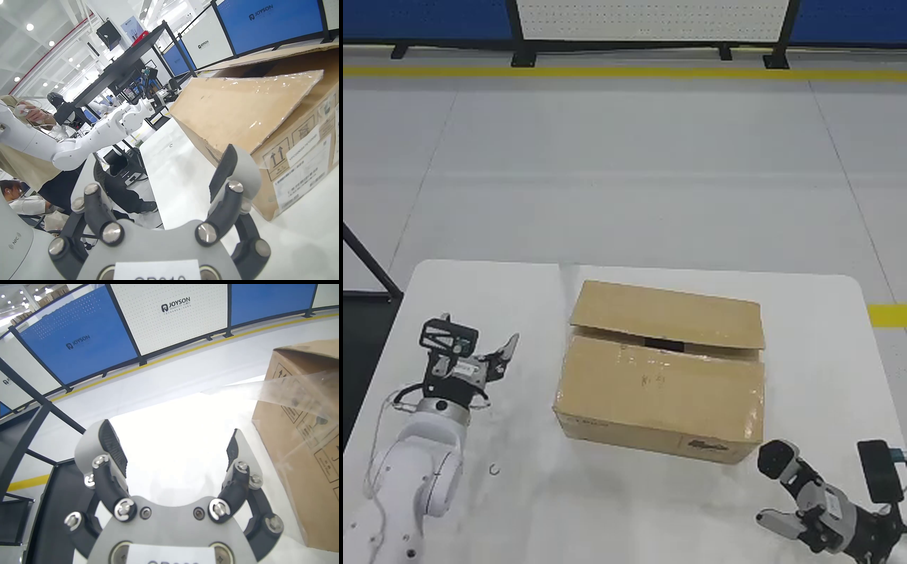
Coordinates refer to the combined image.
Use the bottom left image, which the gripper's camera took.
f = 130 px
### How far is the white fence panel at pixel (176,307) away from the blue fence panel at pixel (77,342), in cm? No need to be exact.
A string stretched from the white fence panel at pixel (176,307) to the blue fence panel at pixel (77,342) would measure 151cm.

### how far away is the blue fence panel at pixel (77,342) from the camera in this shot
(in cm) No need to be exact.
The distance from the camera to the blue fence panel at pixel (77,342) is 176cm.

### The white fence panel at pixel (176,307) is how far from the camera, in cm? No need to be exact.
The white fence panel at pixel (176,307) sits 166cm from the camera.

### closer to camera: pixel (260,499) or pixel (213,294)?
Of pixel (260,499) and pixel (213,294), the camera is closer to pixel (260,499).

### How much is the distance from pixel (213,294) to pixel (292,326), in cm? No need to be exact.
The estimated distance from pixel (292,326) to pixel (213,294) is 136cm.

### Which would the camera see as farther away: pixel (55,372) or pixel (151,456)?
Checking pixel (55,372) against pixel (151,456), the farther from the camera turns out to be pixel (55,372).

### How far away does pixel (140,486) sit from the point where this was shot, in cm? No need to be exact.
From the viewpoint of this photo, pixel (140,486) is 27cm away.

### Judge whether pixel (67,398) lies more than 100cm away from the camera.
yes

